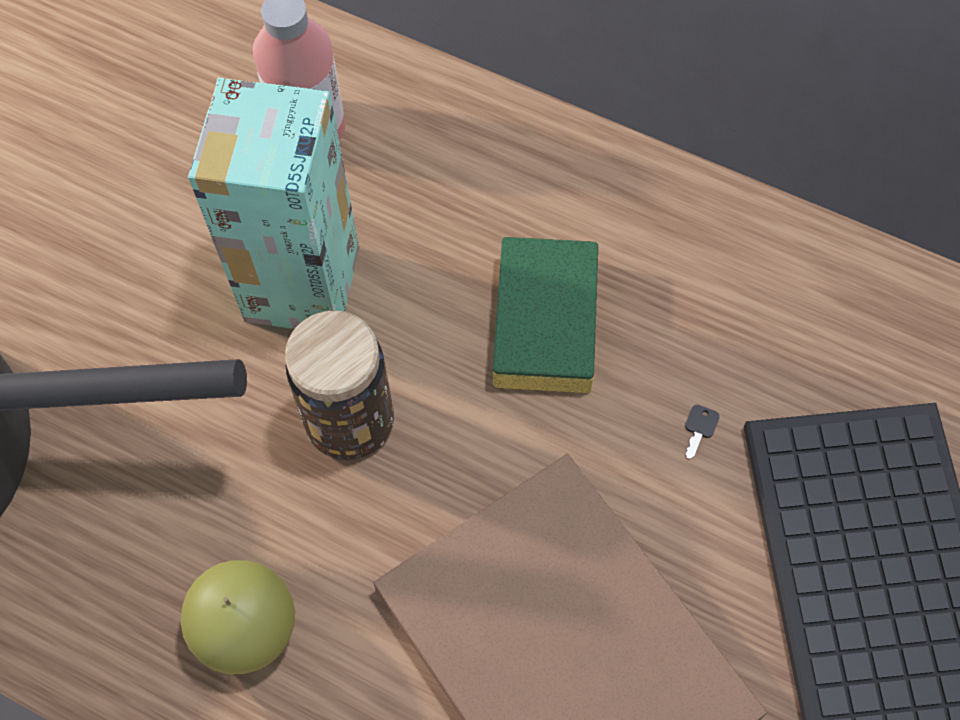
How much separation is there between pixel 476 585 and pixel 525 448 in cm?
10.8

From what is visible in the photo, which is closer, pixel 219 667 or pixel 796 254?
pixel 219 667

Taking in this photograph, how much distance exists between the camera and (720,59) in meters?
1.224

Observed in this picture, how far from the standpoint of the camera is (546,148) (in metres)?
0.988

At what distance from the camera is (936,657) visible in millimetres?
806

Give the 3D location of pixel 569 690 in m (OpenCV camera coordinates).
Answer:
(0.054, 0.201, 0.795)

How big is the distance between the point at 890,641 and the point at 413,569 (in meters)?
0.300

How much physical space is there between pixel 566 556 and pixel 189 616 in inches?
9.26

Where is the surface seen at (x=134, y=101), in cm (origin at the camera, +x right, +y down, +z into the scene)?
(-26.7, -19.9, 101.0)

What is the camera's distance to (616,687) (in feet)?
2.609

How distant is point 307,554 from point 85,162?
0.357 metres

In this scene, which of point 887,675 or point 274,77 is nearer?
point 887,675

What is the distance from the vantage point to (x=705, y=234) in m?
0.954

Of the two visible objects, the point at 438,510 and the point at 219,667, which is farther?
the point at 438,510

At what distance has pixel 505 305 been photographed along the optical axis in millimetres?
898

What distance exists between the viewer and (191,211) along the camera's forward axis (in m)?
0.968

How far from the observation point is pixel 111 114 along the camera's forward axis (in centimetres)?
100.5
